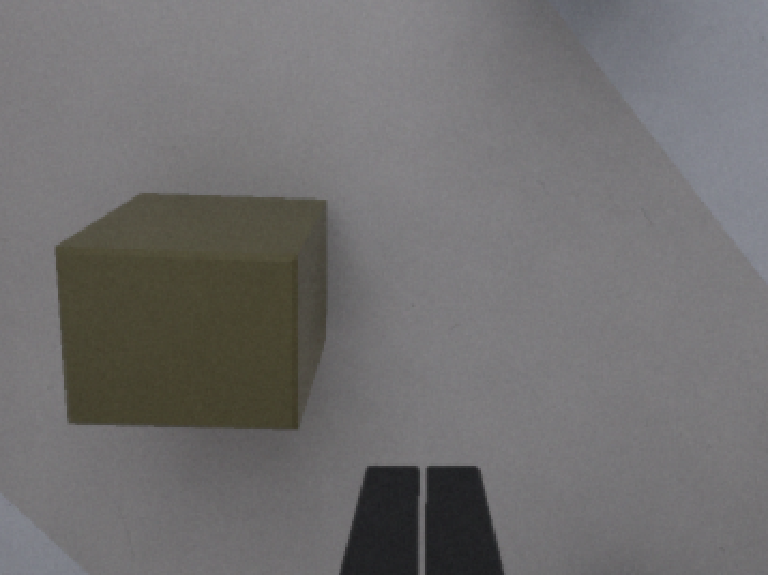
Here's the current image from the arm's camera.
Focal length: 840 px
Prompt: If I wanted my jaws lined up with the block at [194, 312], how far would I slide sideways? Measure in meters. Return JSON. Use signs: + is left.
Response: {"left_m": 0.054}

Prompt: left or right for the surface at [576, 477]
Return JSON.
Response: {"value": "right"}

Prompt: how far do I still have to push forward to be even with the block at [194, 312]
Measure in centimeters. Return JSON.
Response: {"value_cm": 8.0}

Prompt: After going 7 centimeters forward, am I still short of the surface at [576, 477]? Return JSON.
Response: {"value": true}

